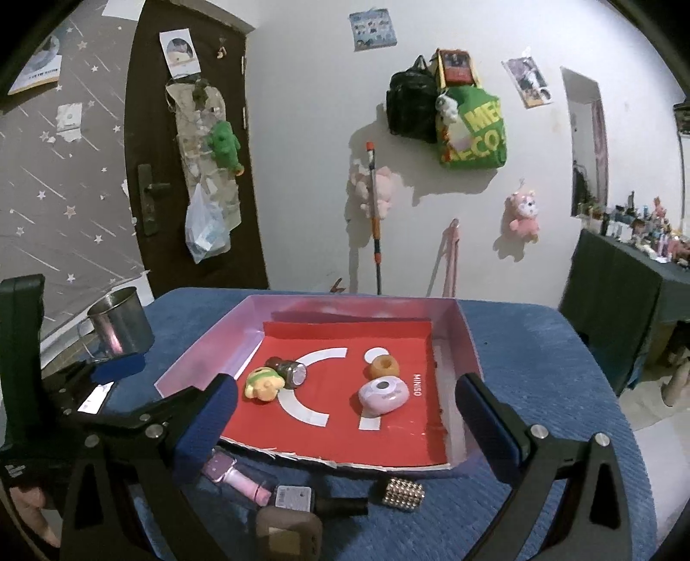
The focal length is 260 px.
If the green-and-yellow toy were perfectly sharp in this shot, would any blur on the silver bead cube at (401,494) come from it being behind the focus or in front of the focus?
in front of the focus
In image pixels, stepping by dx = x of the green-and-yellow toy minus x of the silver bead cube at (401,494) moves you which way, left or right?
left
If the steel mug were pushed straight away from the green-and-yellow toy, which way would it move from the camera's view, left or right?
left
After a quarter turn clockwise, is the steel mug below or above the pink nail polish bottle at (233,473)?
above
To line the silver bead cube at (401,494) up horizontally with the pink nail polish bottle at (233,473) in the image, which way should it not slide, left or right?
right
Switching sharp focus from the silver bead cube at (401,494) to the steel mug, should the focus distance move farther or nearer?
farther
